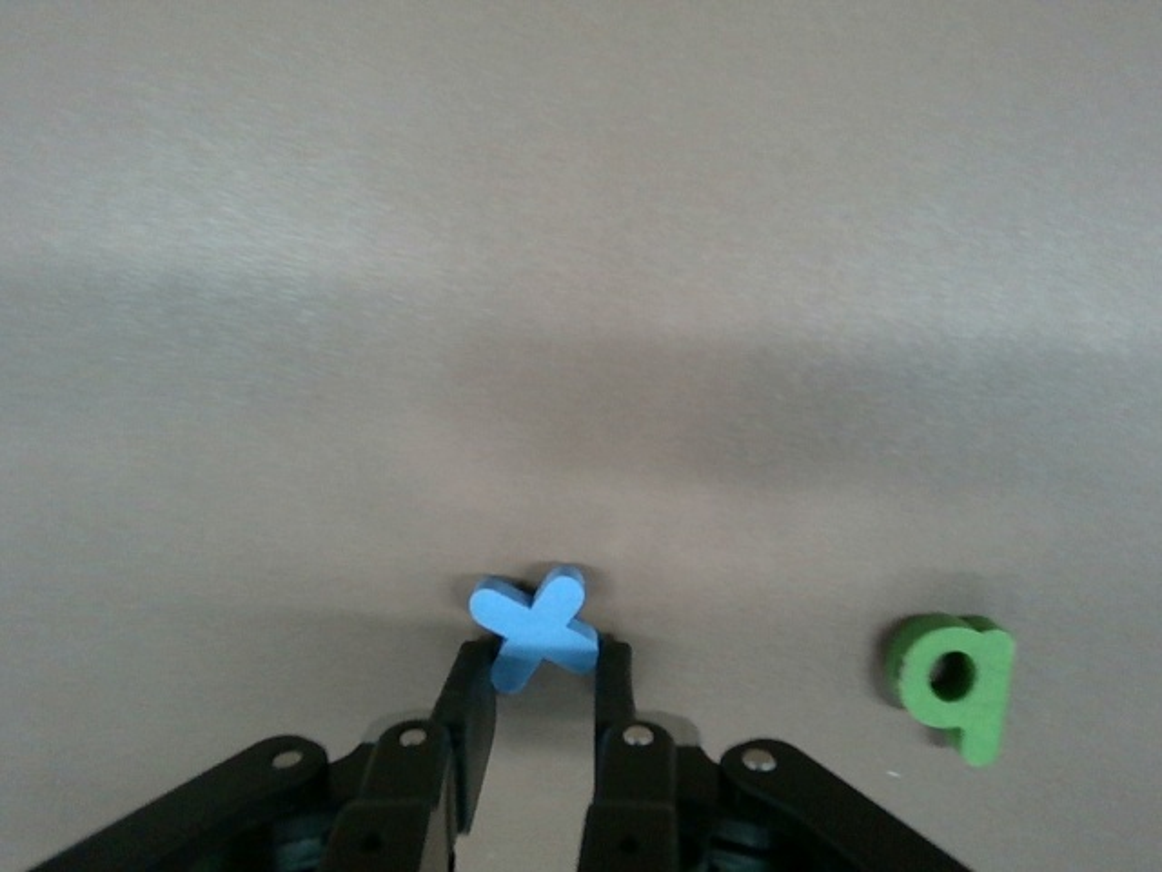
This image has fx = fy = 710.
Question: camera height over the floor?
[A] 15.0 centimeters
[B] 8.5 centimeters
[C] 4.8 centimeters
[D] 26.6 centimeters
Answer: [A] 15.0 centimeters

